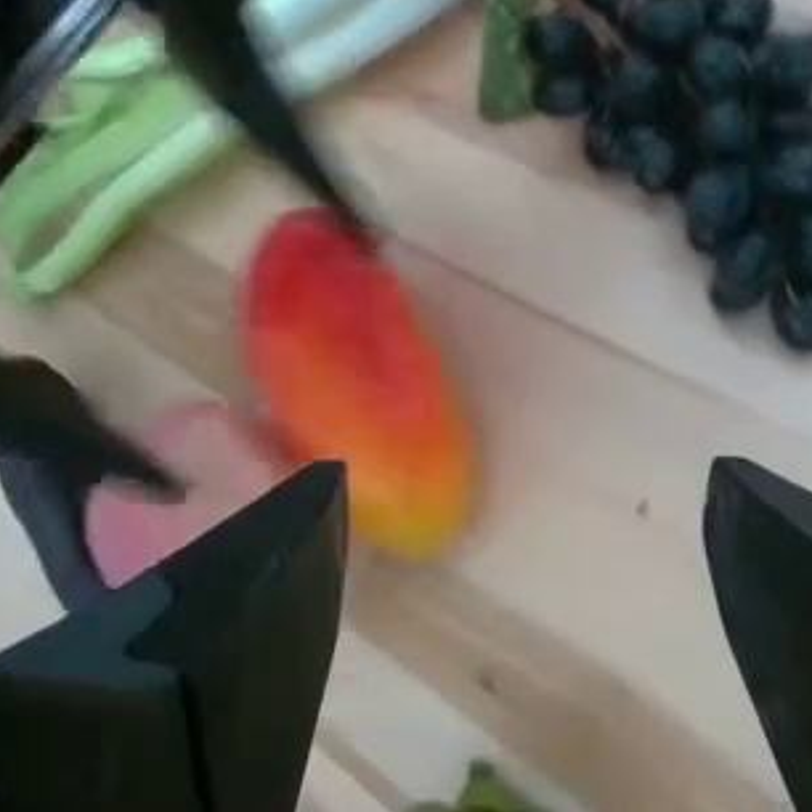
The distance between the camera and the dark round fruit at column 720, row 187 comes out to 0.232 m.
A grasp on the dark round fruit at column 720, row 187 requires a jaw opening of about 0.018 m.
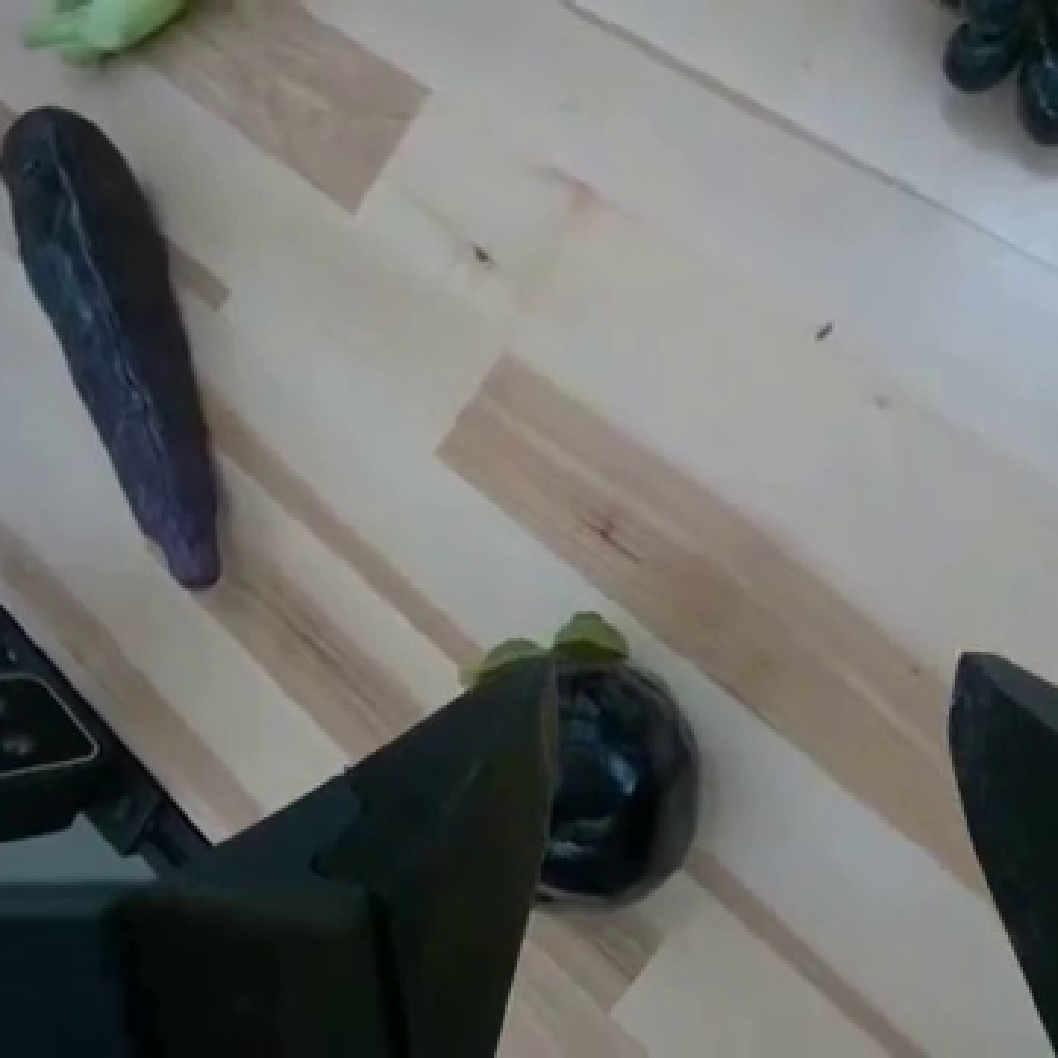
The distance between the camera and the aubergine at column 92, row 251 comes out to 0.297 m.
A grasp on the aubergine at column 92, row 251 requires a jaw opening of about 0.036 m.
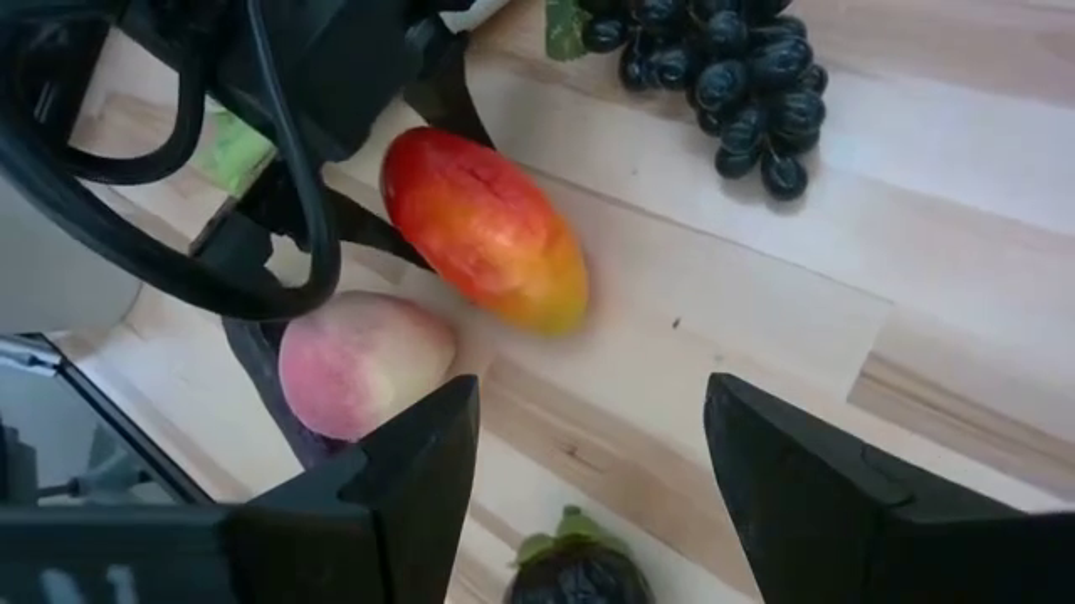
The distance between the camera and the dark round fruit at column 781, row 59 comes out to 0.202 m.
